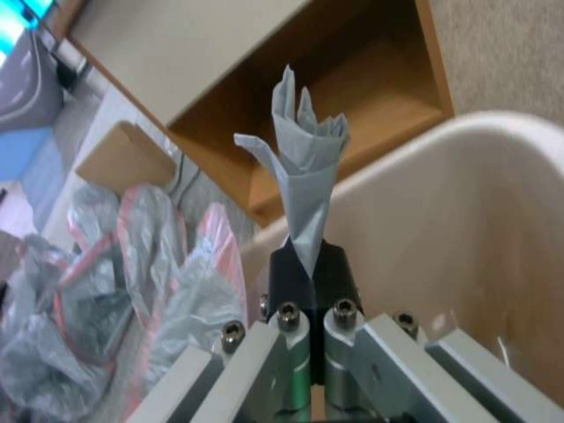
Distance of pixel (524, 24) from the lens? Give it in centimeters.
Around 46.9 centimeters.
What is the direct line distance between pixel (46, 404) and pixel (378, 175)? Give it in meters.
Roughly 0.954 meters in a straight line.
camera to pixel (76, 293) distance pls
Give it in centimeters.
Approximately 79.9 centimeters.
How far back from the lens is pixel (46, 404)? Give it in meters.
0.752 meters, roughly.
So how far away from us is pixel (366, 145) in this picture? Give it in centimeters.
Roughly 48.8 centimeters.
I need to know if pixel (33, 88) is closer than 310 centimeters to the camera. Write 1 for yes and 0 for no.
0
